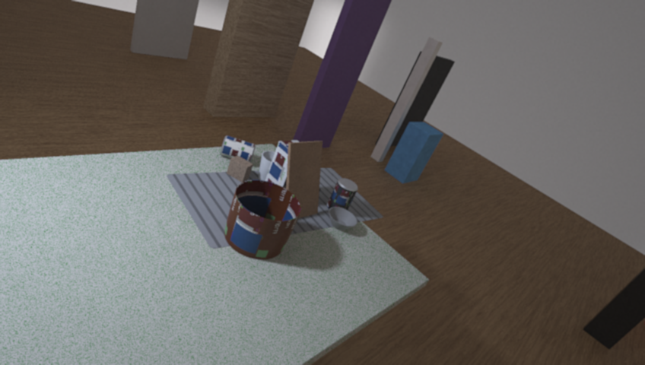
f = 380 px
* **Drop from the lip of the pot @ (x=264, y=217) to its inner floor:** 12.6 cm
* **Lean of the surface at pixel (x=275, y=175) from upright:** 0 deg
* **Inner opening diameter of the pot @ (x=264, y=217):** 17.4 cm
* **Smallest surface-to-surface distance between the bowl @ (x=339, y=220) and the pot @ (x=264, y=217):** 18.1 cm
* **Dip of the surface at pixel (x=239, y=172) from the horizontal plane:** 90 deg
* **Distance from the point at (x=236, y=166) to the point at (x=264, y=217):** 22.9 cm
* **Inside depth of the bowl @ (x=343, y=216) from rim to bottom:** 3.3 cm
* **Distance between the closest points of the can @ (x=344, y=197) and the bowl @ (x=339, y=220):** 0.9 cm
